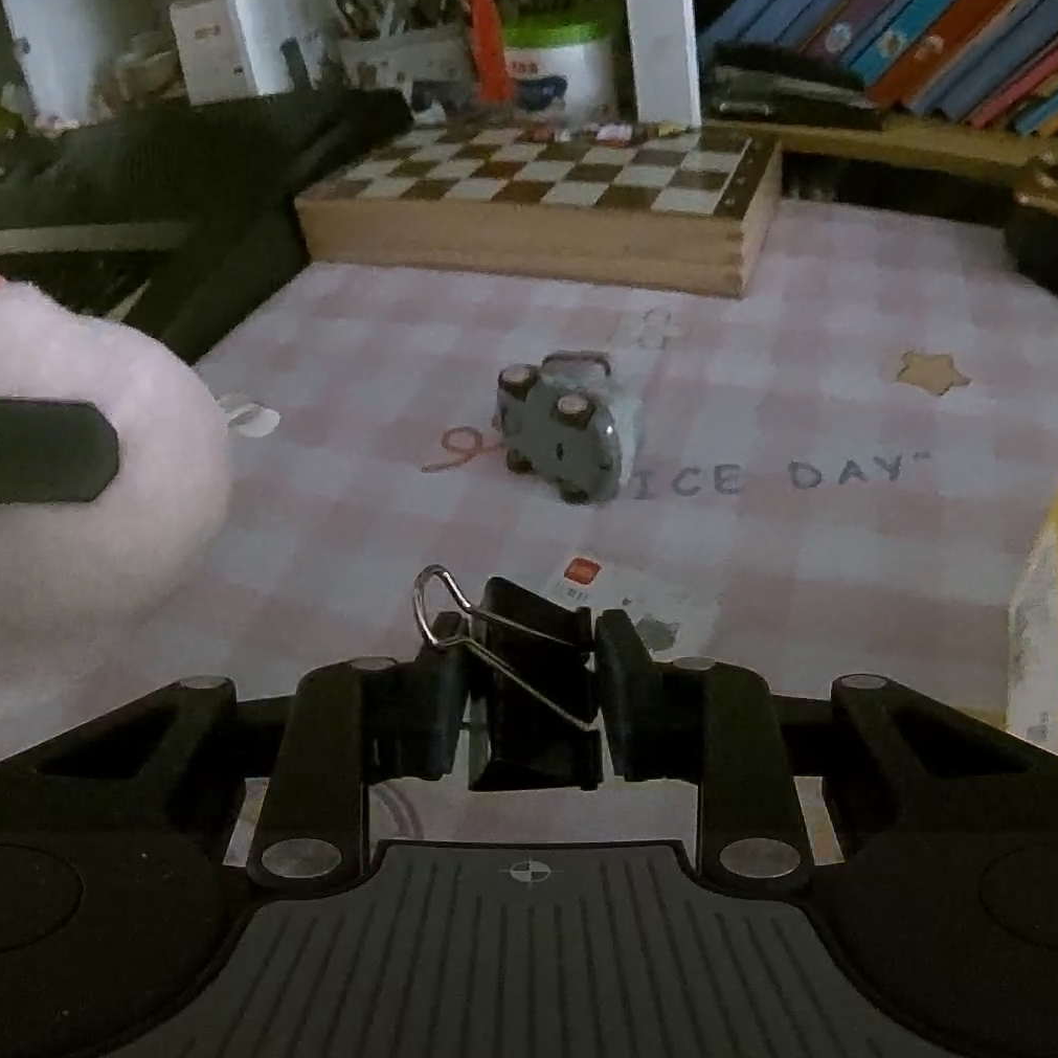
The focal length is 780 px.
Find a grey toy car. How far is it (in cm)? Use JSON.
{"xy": [568, 424], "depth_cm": 27.4}
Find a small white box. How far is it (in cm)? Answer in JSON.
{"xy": [214, 70], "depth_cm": 70.1}
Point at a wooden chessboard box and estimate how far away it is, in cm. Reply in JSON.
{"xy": [661, 211], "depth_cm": 37.8}
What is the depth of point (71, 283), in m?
0.508
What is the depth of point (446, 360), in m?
0.379
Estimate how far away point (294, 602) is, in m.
0.273
